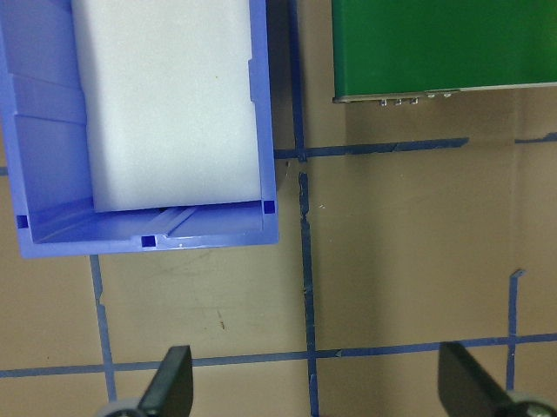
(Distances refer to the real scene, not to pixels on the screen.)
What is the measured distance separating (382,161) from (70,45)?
335mm

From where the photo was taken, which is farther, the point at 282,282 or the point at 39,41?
the point at 282,282

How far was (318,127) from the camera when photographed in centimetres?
43.8

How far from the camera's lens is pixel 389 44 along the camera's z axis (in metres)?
0.358

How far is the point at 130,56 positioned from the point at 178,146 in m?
0.098

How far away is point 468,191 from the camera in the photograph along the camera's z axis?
451 mm

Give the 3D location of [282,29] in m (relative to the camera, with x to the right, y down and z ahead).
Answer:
(0.000, -0.189, 0.422)

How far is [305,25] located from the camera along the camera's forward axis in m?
0.421

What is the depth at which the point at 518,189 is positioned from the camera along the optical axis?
0.451 metres

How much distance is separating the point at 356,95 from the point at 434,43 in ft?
0.269

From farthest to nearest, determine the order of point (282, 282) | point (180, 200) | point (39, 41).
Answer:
point (282, 282)
point (180, 200)
point (39, 41)

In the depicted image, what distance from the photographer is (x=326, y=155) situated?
0.444m

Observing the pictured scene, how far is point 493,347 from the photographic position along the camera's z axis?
0.481m

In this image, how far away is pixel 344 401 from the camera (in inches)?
19.33

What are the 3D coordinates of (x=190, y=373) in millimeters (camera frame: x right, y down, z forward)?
(-32, 58, 141)

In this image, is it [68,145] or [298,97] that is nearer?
[68,145]

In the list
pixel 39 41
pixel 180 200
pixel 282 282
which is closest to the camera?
pixel 39 41

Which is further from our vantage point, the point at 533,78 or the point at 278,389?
the point at 278,389

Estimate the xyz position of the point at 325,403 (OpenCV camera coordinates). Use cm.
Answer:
(5.3, 23.8, 49.1)

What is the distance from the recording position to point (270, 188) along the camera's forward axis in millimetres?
310

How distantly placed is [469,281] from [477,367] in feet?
1.253

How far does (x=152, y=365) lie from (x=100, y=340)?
6.8 centimetres

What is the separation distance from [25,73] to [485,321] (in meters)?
0.528
